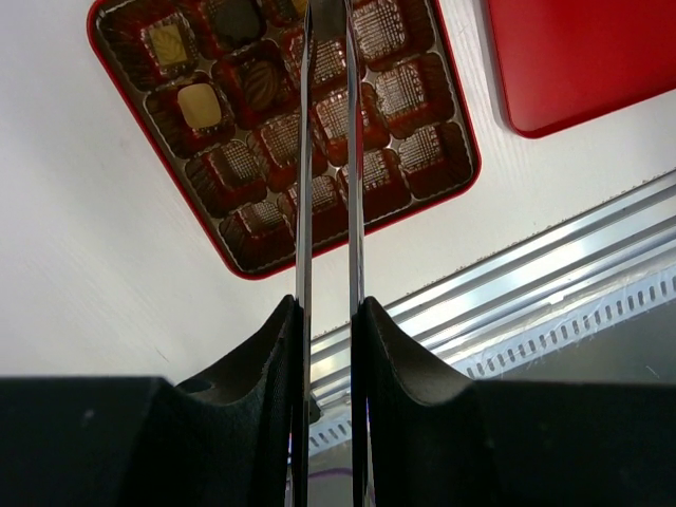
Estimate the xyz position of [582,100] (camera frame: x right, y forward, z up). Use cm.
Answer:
(18.2, 30.7, 11.6)

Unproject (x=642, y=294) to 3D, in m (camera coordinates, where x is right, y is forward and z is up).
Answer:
(0.287, 0.388, -0.036)

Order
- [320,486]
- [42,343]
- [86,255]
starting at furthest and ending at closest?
[320,486]
[42,343]
[86,255]

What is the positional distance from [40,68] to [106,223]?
0.363ft

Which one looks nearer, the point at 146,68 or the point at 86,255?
the point at 146,68

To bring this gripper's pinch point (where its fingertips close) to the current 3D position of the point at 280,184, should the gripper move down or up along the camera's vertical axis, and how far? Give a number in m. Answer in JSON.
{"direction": "up", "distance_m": 0.065}

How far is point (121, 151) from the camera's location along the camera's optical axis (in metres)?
0.30

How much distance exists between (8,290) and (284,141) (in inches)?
10.40

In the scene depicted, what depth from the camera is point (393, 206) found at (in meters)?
0.28

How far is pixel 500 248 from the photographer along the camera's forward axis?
14.07 inches

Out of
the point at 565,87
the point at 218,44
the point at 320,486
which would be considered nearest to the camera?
the point at 218,44

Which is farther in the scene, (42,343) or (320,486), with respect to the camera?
(320,486)

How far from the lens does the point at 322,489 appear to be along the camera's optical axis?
17.96 inches

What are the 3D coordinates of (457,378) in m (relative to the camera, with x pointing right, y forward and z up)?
(0.023, 0.079, -0.023)

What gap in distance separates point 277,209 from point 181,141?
0.254ft

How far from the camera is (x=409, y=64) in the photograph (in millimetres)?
279

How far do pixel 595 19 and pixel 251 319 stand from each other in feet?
1.14

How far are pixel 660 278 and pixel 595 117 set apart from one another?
18.1 centimetres

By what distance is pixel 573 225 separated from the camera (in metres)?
0.35

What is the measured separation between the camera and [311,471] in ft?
1.47

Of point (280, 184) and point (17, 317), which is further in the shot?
point (17, 317)

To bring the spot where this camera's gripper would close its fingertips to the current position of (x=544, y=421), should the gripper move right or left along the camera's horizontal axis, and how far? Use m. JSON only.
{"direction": "right", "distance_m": 0.019}

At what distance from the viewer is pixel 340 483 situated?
0.45 m

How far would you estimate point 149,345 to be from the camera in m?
0.37

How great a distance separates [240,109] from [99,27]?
0.08m

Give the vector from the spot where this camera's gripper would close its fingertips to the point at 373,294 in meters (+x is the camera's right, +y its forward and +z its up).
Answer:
(0.034, 0.217, -0.016)

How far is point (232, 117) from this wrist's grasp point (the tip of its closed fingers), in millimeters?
163
